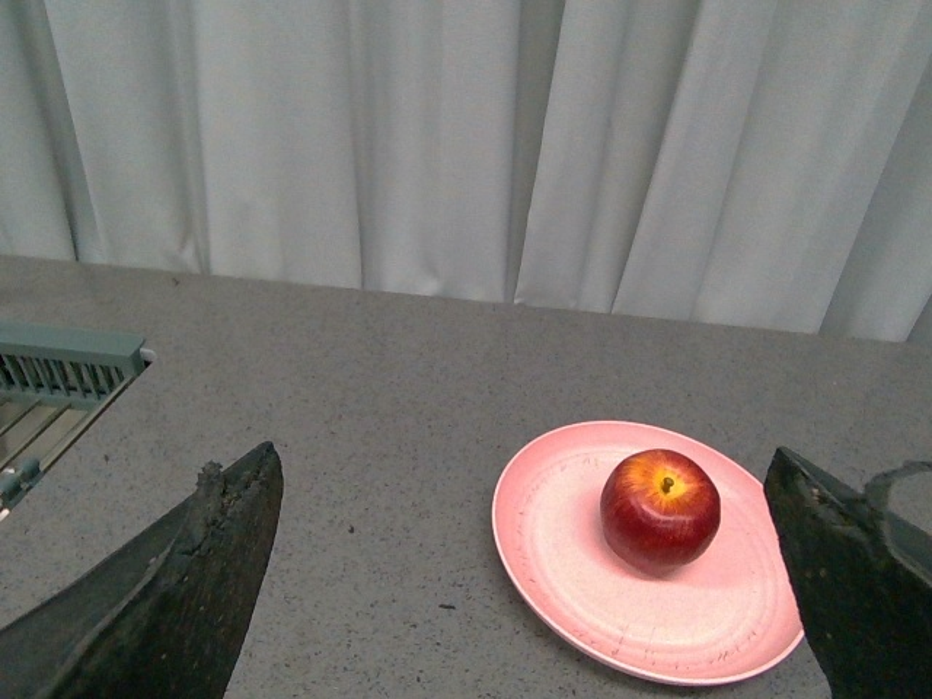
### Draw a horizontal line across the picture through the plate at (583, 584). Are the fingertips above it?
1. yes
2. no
1. yes

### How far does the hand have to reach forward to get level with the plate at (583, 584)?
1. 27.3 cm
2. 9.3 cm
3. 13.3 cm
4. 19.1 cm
4. 19.1 cm

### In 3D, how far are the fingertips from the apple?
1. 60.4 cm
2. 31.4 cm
2. 31.4 cm

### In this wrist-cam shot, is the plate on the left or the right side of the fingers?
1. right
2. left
1. right

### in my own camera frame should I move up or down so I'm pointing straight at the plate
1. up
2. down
2. down

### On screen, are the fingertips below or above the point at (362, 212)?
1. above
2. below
2. below

